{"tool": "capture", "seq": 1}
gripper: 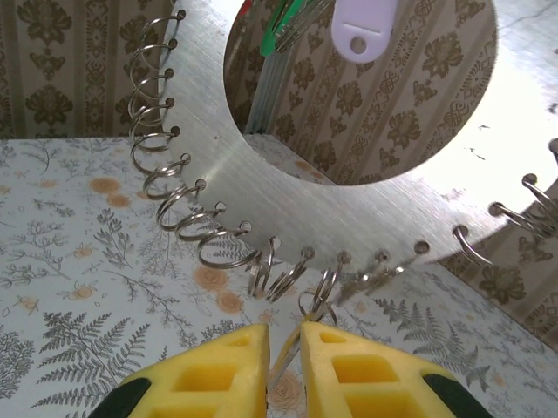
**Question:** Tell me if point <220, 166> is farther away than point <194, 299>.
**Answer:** No

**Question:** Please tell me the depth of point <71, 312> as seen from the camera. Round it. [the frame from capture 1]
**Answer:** 31 cm

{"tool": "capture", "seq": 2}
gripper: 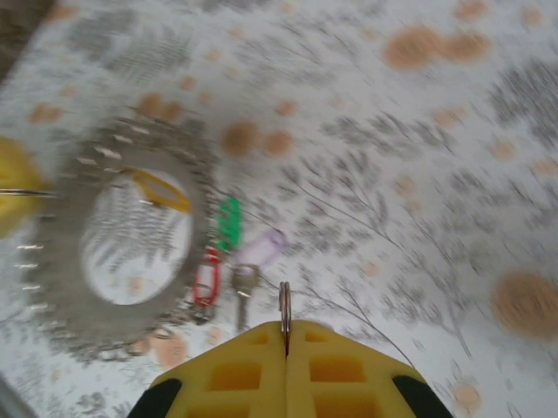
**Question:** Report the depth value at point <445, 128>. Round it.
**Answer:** 26 cm

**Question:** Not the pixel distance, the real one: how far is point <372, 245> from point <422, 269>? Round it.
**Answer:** 4 cm

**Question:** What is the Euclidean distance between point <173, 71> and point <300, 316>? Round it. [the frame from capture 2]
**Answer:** 32 cm

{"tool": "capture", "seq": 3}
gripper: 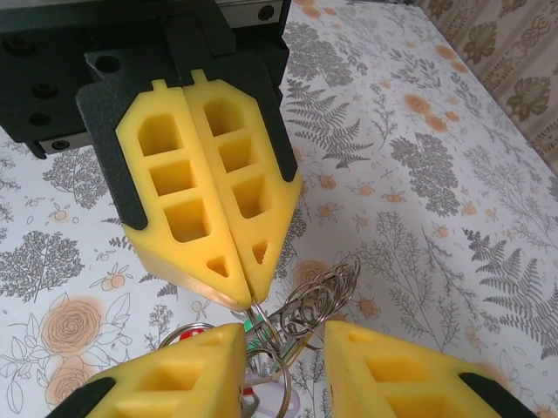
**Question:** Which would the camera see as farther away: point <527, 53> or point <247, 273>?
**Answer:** Point <527, 53>

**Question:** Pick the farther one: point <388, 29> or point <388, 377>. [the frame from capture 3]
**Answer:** Point <388, 29>

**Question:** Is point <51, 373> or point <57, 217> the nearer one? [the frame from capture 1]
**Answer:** Point <51, 373>

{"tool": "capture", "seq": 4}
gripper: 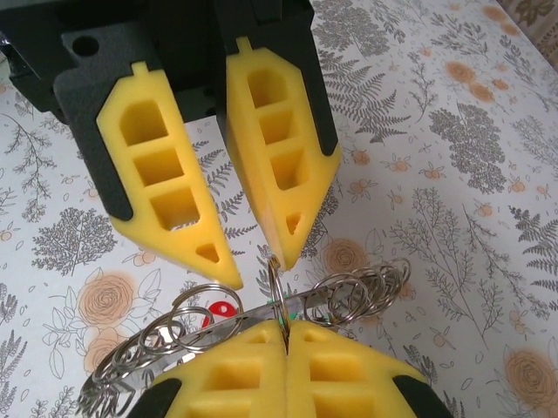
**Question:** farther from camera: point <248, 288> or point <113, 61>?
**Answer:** Point <248, 288>

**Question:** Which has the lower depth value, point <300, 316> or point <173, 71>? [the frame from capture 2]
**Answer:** Point <300, 316>

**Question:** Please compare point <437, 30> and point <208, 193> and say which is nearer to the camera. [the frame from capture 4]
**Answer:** Point <208, 193>

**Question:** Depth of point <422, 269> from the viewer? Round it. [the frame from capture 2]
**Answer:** 23 cm

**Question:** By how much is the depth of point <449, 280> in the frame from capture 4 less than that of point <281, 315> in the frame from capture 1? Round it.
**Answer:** 8 cm

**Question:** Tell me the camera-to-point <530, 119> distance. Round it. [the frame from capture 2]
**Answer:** 24 cm

